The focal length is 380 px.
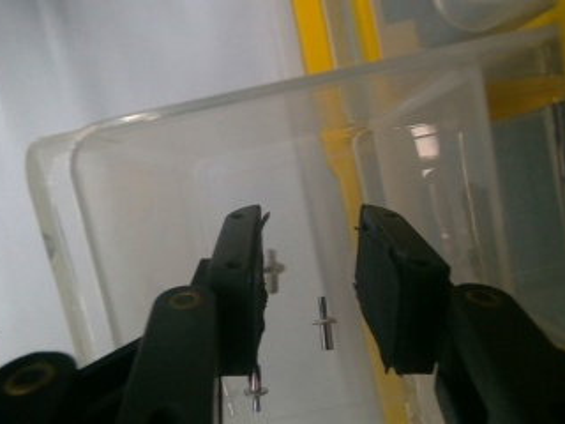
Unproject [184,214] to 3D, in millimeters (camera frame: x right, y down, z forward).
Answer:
(-66, 2, 256)

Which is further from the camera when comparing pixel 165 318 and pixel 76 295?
pixel 76 295

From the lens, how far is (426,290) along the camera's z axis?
0.08m

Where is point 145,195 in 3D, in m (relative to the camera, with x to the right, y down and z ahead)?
(-0.091, -0.011, 0.254)

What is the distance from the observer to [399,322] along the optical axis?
0.261ft

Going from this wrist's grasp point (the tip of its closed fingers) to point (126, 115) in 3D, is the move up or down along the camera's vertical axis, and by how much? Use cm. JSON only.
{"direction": "up", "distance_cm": 7.1}

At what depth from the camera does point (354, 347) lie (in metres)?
0.27

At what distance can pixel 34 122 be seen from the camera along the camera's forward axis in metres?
0.25

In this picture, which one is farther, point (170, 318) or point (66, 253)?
point (66, 253)

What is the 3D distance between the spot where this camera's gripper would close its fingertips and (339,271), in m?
0.16

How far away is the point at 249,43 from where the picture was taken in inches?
9.71

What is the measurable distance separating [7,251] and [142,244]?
92 millimetres

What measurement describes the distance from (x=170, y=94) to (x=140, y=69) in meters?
0.03

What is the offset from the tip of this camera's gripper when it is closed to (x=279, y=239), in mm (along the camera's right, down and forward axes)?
(-9, 10, 147)

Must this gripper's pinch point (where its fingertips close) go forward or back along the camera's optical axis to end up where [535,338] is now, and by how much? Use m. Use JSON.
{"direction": "back", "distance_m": 0.051}

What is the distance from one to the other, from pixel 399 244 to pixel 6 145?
27.1 centimetres

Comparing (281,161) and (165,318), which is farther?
(281,161)

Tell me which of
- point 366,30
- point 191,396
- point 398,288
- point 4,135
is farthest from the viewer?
point 4,135

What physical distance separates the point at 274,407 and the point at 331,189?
0.16 m

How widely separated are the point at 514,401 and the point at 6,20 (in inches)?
12.53

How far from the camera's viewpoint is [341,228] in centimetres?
25.9

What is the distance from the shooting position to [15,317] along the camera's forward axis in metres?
0.26

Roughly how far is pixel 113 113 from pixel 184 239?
0.09m

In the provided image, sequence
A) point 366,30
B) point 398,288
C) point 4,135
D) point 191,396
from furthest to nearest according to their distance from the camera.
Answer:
1. point 4,135
2. point 366,30
3. point 398,288
4. point 191,396

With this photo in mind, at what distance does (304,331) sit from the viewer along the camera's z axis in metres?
0.27

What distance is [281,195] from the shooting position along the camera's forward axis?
0.841 feet

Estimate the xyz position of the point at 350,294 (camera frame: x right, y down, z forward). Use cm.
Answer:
(4.6, 5.6, 26.3)
